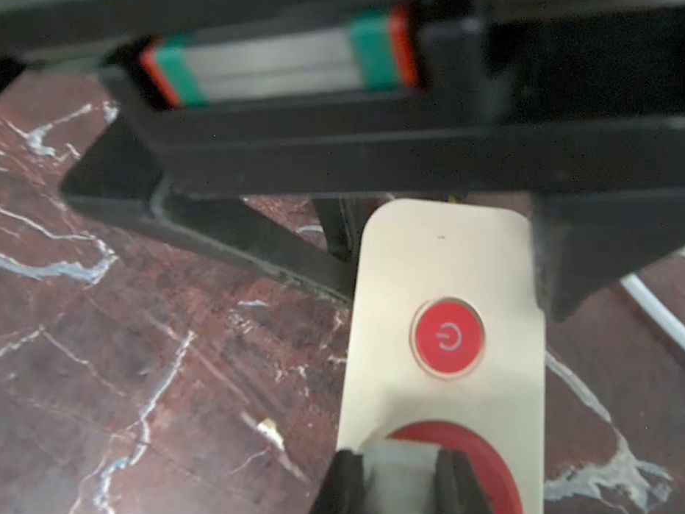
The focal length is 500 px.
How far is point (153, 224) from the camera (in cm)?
7.5
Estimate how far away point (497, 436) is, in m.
0.11
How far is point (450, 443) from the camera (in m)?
0.10
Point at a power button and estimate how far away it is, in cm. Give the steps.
Position in the image: (447, 337)
Edges: (417, 356), (480, 318)
Span in pixels = sqrt((480 - 417)^2 + (356 - 318)^2) = 74 px
Actual span: about 1.6 cm
Distance from the camera = focal length * actual span / span in pixels = 500 * 1.6 / 74 = 10.8 cm
